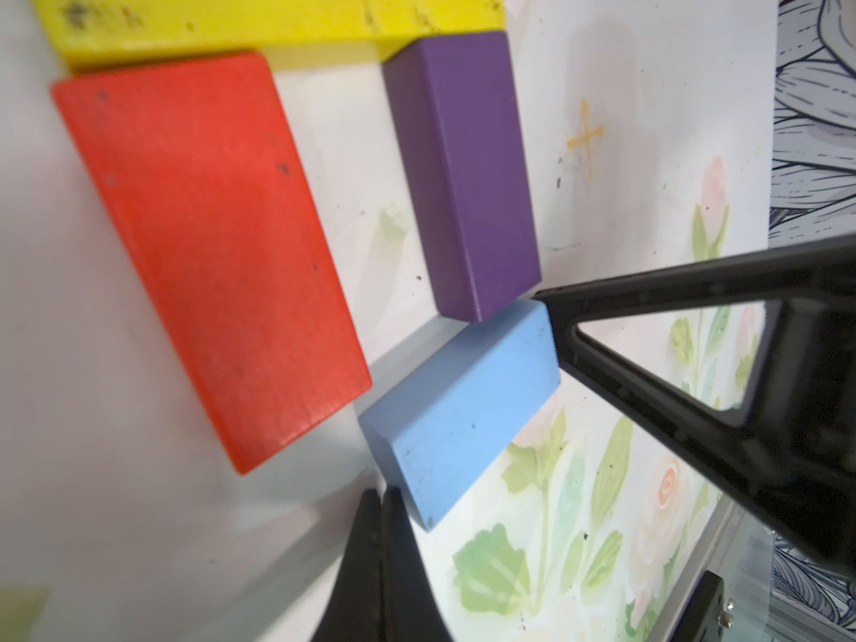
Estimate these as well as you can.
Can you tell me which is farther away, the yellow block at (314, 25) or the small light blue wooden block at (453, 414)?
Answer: The small light blue wooden block is deeper.
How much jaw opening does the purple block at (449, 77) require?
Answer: Best guess: 3.1cm.
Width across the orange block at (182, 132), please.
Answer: Around 2.8cm, I'd say.
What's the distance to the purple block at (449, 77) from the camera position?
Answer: The depth is 8.0cm.
